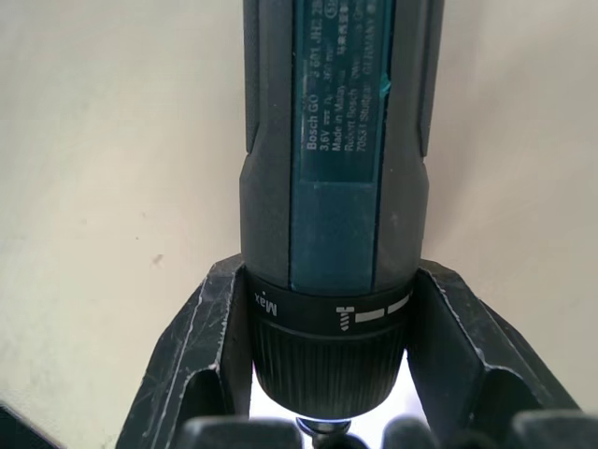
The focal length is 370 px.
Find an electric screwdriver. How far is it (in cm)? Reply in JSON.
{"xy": [341, 70], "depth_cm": 5.8}
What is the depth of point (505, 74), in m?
0.086
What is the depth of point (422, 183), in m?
0.068
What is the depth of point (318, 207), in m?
0.063
